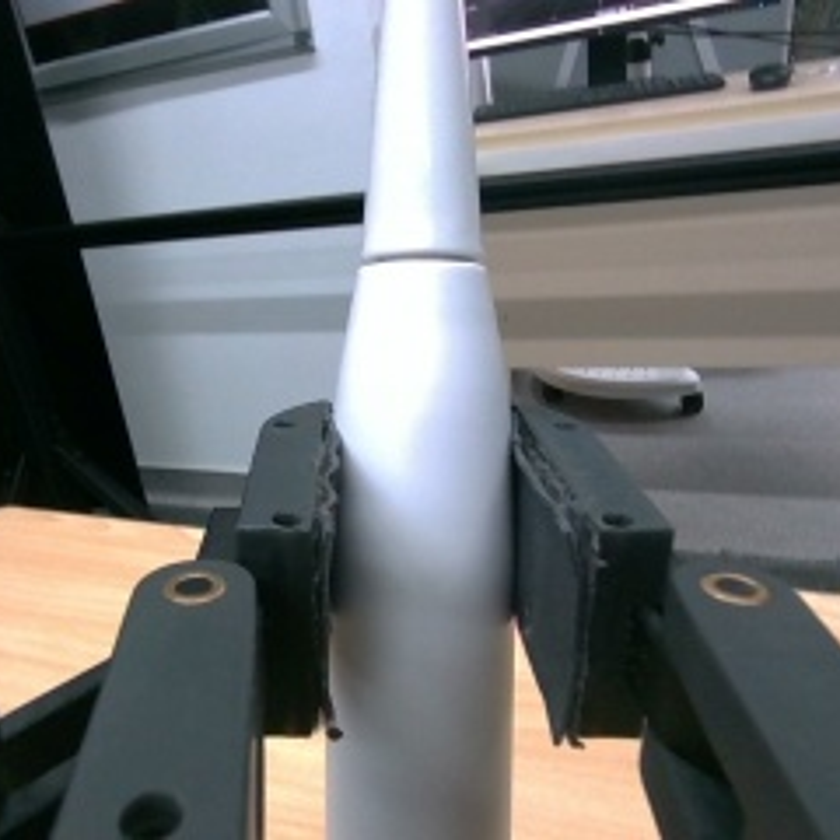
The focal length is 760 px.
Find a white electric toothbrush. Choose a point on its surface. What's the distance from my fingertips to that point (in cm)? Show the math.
Where the fingertips would meet: pixel (412, 464), depth: about 11.2 cm
White electric toothbrush: pixel (421, 638), depth: about 9.4 cm
Ahead = object depth - fingertip depth = 9.4 - 11.2 = -1.8 cm
Right of the fingertips: about 0.0 cm
Down from the fingertips: about 2.0 cm
Distance = sqrt(ahead^2 + right^2 + down^2) = sqrt((-1.8)^2 + 0.0^2 + 2.0^2) = 2.7 cm
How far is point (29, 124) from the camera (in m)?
1.305
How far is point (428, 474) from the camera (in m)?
0.094
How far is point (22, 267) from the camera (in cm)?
141.4
